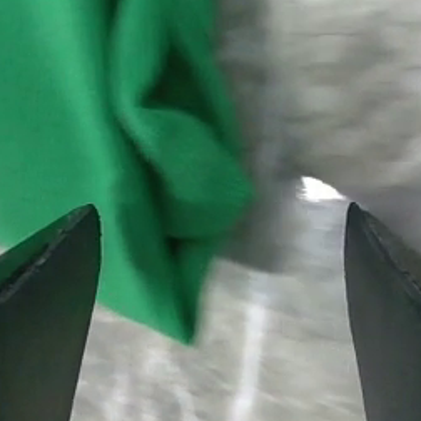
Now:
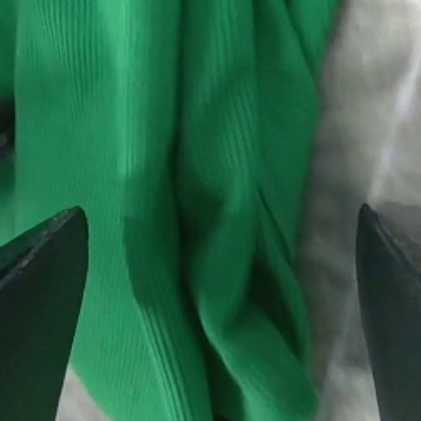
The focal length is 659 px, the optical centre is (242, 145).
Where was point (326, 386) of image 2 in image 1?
[260, 199]
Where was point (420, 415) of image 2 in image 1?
on the gripper
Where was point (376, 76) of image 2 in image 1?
out of view
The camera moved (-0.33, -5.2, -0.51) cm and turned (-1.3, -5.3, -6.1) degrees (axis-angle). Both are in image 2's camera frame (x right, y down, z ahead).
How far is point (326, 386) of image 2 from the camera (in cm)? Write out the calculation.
Same point in image 1: (260, 199)
Lens distortion: small
Without the rotation = (260, 199) rotated by (1.3, 5.3, 6.1) degrees = (316, 189)
Disparity in y = 189 - 386 = -197 px
Pixels from centre = 189 - 145 = 44 px
Depth = (focal length * move down - pixels from centre * move ahead) / disparity = (659 * (-5.2) - 44 * (-0.51)) / (-197) = (-3426.8 - (-22.44)) / (-197) = -3404.36 / (-197) = 17.3 cm
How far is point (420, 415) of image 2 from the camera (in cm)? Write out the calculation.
Same point in image 1: it moves with the camera, so can't triangulate
Depth: about 9.5 cm
